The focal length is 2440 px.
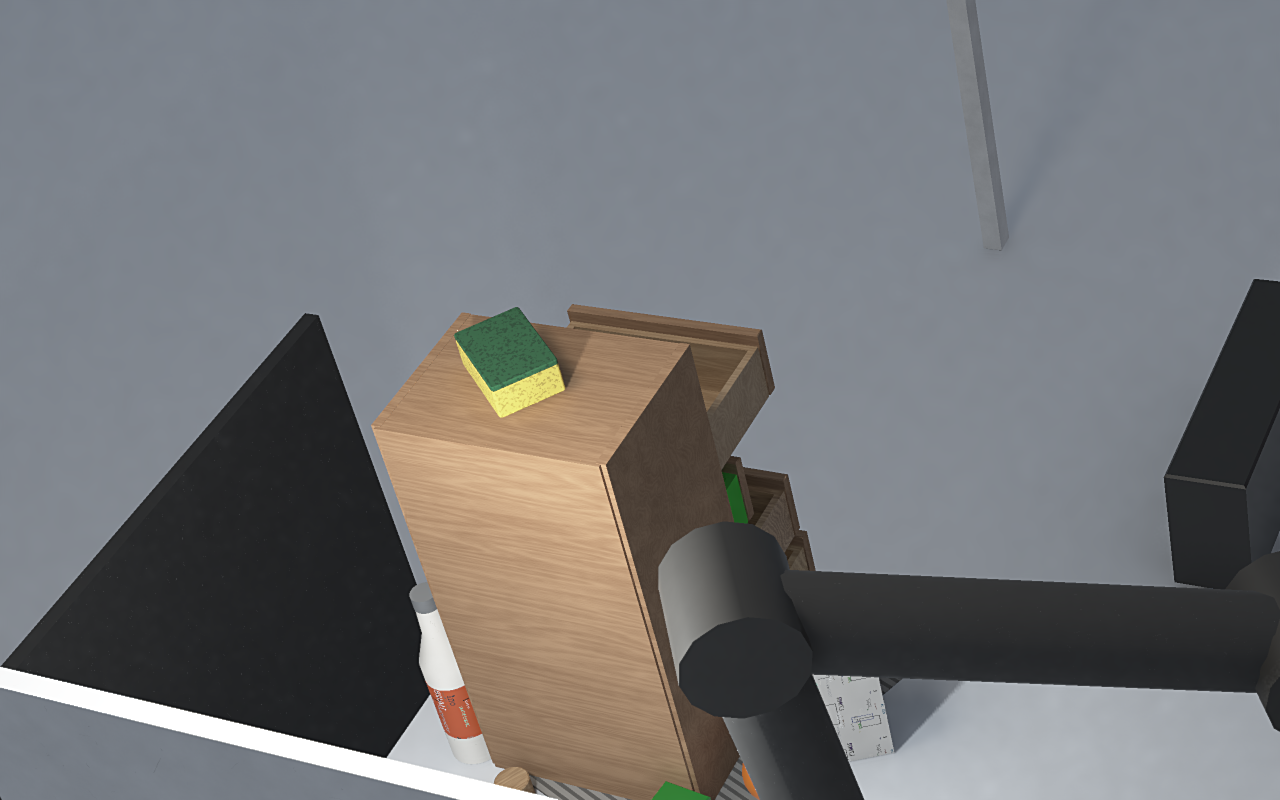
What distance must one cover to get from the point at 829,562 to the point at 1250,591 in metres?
2.188

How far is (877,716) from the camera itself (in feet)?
8.211

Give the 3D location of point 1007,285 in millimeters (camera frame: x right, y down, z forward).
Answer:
(698, -218, 4636)

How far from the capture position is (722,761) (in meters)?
2.543

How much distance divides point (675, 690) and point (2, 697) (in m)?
0.688

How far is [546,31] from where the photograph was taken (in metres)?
5.776

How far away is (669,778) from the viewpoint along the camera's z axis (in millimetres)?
2507

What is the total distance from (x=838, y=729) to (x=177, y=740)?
80.4 centimetres

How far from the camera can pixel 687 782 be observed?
2.497 meters

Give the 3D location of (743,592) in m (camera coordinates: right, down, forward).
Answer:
(0.080, 0.148, 1.878)

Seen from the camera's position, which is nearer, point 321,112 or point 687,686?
point 687,686

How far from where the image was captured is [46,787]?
2.108 metres

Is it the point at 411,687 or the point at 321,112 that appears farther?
the point at 321,112

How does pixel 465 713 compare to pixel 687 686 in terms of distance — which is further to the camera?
pixel 465 713

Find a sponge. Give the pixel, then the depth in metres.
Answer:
[509, 362], 2.321 metres

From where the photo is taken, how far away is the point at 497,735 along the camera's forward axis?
260.1cm

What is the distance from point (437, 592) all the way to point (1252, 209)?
2637mm

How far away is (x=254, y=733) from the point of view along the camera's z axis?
191.9cm
